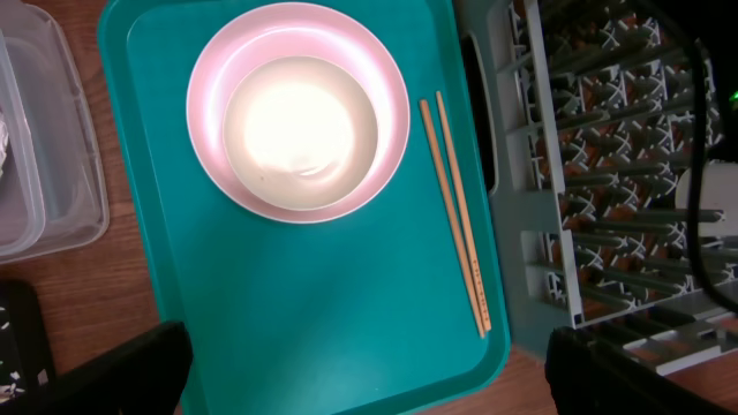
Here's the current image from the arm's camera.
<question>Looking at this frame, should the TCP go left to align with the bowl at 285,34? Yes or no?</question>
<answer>yes</answer>
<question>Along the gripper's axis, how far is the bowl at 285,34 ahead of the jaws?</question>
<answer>287 mm</answer>
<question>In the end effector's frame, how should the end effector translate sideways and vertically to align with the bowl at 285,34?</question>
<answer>left: 73 mm, up: 66 mm</answer>
